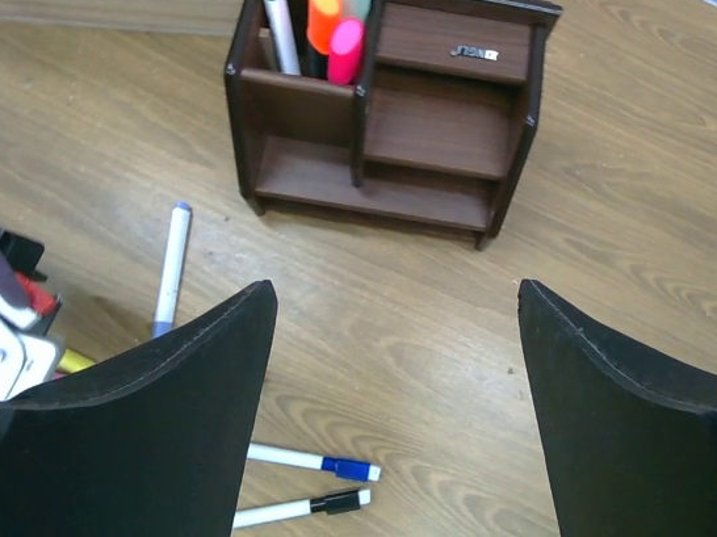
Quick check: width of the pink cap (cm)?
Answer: 1.9
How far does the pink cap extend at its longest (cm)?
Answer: 3.6
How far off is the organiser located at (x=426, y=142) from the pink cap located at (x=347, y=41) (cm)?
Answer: 8.7
